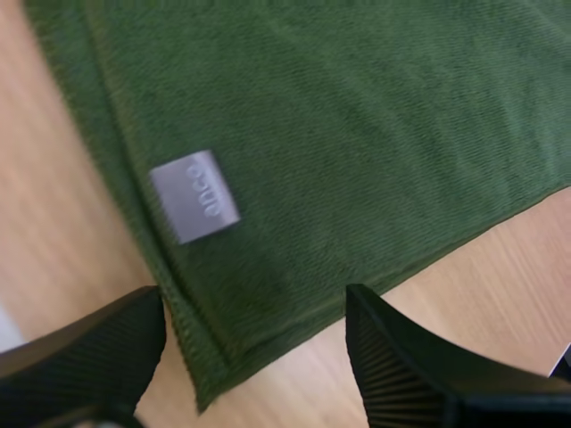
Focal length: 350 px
1. How far does the point at (325, 326) lie from the point of view of this shot (centimeters)? Just the number.
15.8
2. Where along the depth axis is the point at (25, 236), counting from the camera (centimeters)? Just the number.
12.0
3. Calculate the distance from the point at (325, 326) to the point at (398, 391). Report lengths in centimeters. Just the number.
8.7
4. If you measured straight from the point at (124, 103) to the point at (512, 128) with a ruler, what would you get (centimeters)? Just the number.
23.3
5. Taking depth into account, what's the distance between the point at (25, 236) and the point at (335, 219) (centimeters)? Just the number.
12.2
6. how far away is the point at (398, 391) from the camera in this shot
Report lengths in centimeters. Just the number.
7.3
7. Given the point at (124, 103) and the point at (470, 89), return the one farther from the camera.
point at (470, 89)
